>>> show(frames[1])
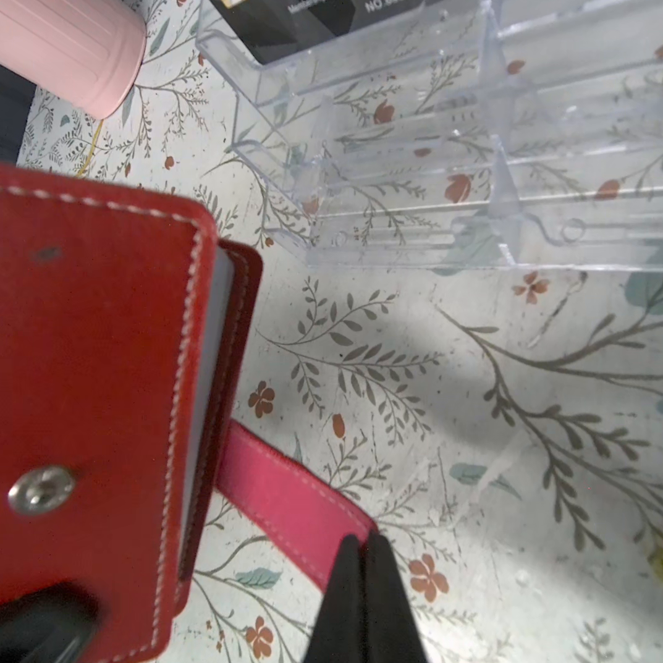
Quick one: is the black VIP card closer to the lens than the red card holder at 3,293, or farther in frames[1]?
farther
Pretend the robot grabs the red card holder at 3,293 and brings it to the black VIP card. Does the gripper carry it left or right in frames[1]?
right
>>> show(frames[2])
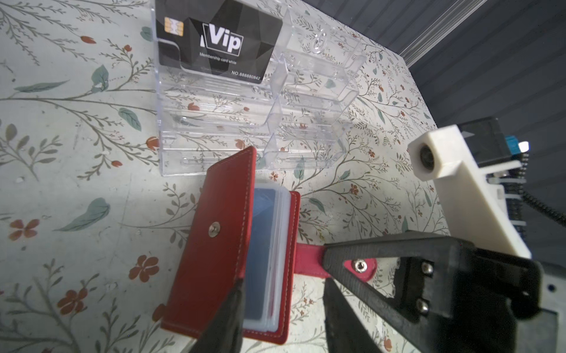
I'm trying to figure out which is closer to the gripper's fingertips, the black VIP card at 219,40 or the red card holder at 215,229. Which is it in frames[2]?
the red card holder
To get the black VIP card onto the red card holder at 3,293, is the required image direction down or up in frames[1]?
down
